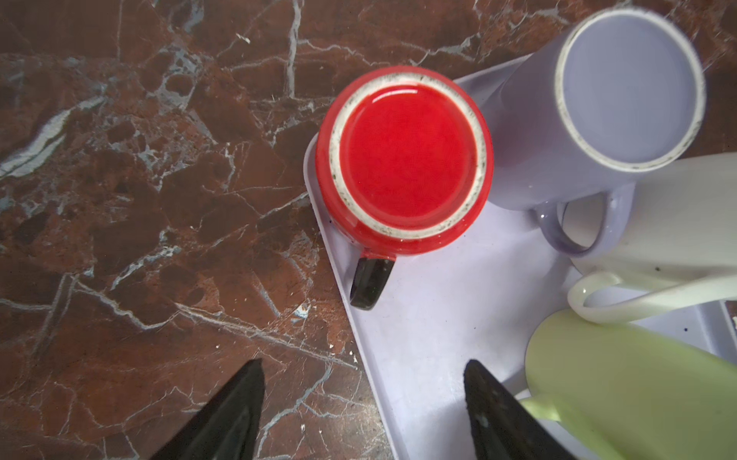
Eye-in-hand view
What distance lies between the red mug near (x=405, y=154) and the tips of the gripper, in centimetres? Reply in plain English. Around 8.6 cm to the red mug near (x=405, y=154).
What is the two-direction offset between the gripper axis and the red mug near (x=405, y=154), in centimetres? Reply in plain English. It's 1.9 cm to the right and 6.4 cm up in the gripper's frame.
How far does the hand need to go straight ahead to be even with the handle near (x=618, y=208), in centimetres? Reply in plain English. 6.4 cm along the approach axis.
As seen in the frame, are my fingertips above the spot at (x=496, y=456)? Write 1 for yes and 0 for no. 1.
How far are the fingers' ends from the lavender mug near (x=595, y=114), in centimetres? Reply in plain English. The lavender mug near (x=595, y=114) is 14.8 cm away.
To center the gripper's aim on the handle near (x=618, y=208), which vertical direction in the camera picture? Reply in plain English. Should be up.
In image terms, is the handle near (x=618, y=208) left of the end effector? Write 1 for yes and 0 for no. 0
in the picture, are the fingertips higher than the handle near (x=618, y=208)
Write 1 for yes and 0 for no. 0.
